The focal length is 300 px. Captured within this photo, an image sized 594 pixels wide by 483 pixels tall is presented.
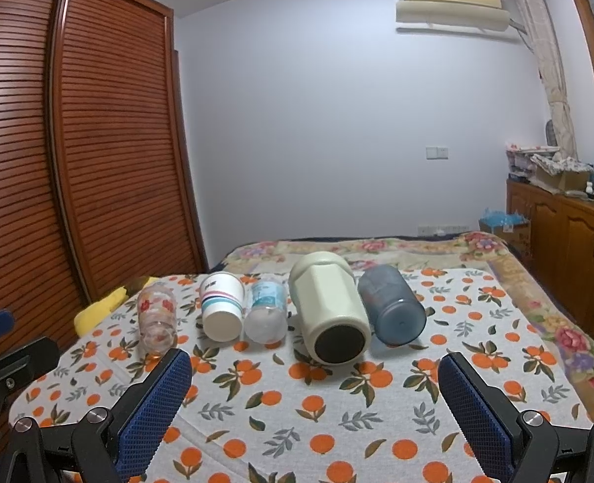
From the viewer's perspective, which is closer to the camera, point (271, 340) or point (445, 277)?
point (271, 340)

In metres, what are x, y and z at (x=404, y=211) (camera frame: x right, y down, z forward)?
(0.814, -0.240, 2.214)

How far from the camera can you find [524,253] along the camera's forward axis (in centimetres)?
158.2

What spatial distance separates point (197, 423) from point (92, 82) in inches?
44.75

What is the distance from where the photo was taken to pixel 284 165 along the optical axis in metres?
2.29

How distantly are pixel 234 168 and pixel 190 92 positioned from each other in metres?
0.80

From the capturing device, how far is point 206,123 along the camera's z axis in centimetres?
229.7

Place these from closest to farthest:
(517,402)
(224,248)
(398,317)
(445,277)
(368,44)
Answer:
1. (517,402)
2. (398,317)
3. (445,277)
4. (368,44)
5. (224,248)

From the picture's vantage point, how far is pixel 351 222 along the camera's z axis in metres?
2.32

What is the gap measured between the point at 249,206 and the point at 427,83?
1.70 metres

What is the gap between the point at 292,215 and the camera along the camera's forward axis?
94.21 inches

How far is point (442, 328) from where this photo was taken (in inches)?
13.52

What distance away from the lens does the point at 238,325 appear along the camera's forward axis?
14.69 inches

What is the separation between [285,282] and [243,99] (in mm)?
2079

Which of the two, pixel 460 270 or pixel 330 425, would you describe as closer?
pixel 330 425

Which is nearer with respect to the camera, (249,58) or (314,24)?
(314,24)

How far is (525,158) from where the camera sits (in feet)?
5.27

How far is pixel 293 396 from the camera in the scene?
274 mm

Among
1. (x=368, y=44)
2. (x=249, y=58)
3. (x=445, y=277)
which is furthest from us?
(x=249, y=58)

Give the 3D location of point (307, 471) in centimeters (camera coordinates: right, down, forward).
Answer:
(0.5, 17.8, 18.7)

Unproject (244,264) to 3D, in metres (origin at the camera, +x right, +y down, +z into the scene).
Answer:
(-0.239, 0.104, 1.364)

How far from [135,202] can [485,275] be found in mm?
1176

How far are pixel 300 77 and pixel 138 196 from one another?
1.57m
